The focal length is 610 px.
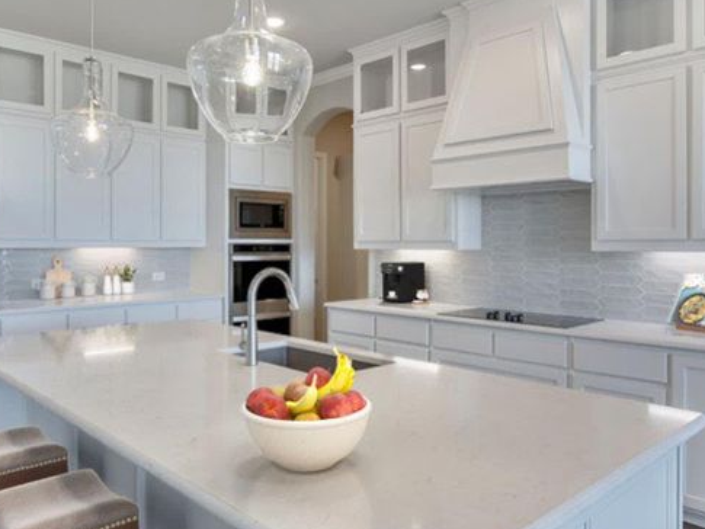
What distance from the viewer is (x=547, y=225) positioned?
3981mm

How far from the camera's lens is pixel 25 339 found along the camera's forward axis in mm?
2688

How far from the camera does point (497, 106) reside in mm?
3576

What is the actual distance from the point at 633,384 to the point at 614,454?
1.90m

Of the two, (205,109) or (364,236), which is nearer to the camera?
(205,109)

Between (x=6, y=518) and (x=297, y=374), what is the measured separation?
3.11ft

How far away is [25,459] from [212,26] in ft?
10.3

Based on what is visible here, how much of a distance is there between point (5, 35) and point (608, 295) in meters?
4.44

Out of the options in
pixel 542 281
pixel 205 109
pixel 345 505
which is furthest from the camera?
pixel 542 281

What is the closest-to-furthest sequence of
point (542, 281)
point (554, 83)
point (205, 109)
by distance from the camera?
point (205, 109)
point (554, 83)
point (542, 281)

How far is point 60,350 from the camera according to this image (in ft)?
8.02

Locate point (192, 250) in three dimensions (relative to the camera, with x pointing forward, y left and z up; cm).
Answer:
(562, 150, 13)

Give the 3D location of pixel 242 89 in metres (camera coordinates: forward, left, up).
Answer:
(1.90, 0.35, 0.56)

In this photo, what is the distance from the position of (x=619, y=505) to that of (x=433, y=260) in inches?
127

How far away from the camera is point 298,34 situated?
14.0 ft

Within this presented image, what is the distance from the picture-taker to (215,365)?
2253 millimetres

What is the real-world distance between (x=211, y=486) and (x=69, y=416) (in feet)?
2.22

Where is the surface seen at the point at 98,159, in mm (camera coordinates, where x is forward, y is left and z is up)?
(2900, 1241, 514)

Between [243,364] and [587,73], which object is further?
[587,73]

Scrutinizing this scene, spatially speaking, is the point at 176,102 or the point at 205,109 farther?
the point at 176,102

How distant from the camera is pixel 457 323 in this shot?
12.4 ft

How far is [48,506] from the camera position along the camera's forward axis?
1.62 m

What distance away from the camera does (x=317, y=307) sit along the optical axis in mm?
6125
